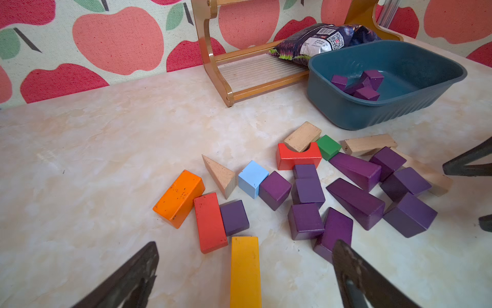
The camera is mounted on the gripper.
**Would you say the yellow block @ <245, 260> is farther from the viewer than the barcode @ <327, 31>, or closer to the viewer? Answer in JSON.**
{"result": "closer"}

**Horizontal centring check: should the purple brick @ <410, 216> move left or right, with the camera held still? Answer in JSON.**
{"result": "left"}

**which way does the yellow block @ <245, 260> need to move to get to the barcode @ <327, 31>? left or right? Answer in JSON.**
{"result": "right"}

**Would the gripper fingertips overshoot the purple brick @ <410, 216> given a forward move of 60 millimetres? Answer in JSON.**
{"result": false}

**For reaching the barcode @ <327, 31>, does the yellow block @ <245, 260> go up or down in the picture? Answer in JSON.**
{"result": "up"}

